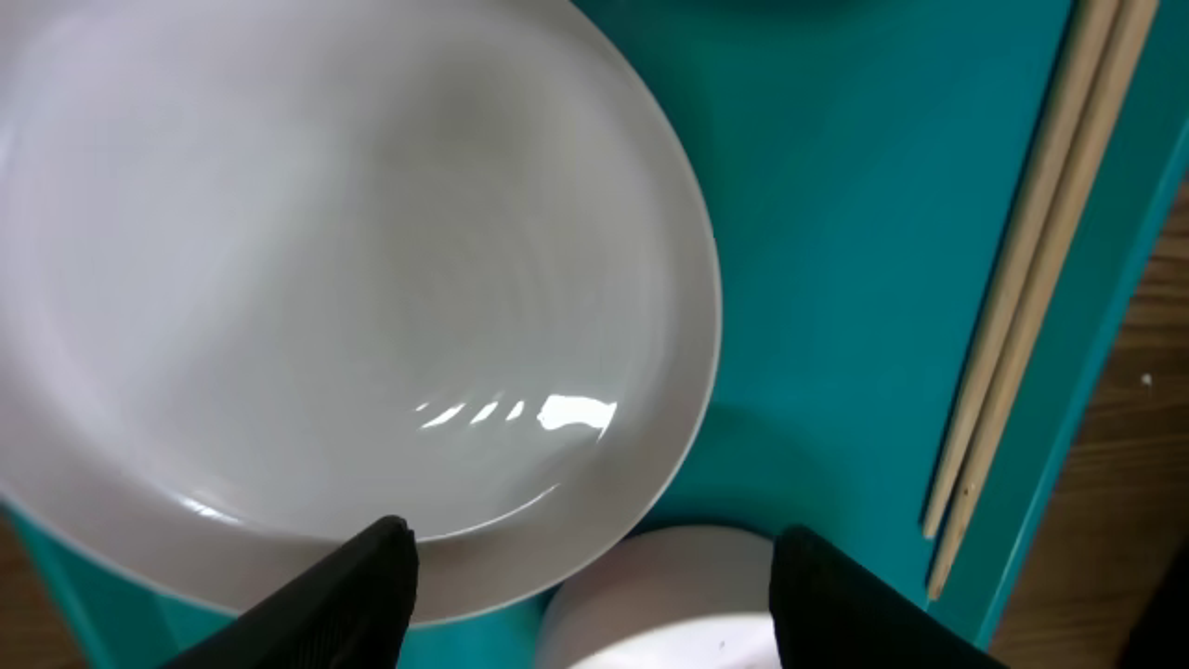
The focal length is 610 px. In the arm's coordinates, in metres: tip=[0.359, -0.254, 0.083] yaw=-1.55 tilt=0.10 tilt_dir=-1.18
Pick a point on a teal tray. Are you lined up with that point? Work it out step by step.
Teal tray: at (851, 108)
Where the gripper would land: (567, 346)
Gap right in the image ~ 0.070 m
Gap up in the image ~ 0.061 m
Image right, in the arm's axes = (cos(yaw), sin(yaw)) = (cos(-1.55), sin(-1.55)) = (0.021, -1.000)
Image up, in the arm's axes = (-sin(yaw), cos(yaw)) = (1.000, 0.021)
Move = gap right * image right + gap up * image up = 0.070 * (0.021, -1.000) + 0.061 * (1.000, 0.021) = (0.062, -0.069) m
New position = tip + move = (0.359, -0.254) + (0.062, -0.069) = (0.421, -0.323) m
Distance to move = sqrt(0.062**2 + (-0.069)**2) = 0.093 m
Lined up (within 0.02 m)? 0.093 >= 0.02, so no
